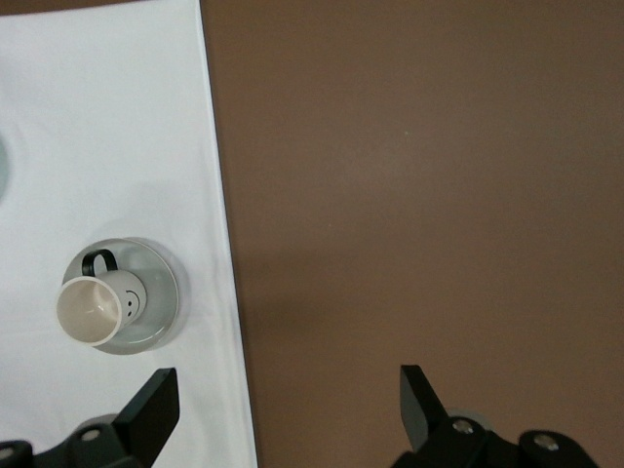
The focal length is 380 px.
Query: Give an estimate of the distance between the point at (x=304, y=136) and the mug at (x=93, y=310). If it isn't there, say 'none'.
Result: Around 42.5 centimeters.
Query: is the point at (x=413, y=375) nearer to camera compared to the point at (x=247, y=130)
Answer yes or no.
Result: yes
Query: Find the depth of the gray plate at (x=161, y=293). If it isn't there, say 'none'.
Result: 58.8 centimeters, roughly.
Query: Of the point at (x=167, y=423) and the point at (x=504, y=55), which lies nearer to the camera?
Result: Closer: the point at (x=167, y=423)
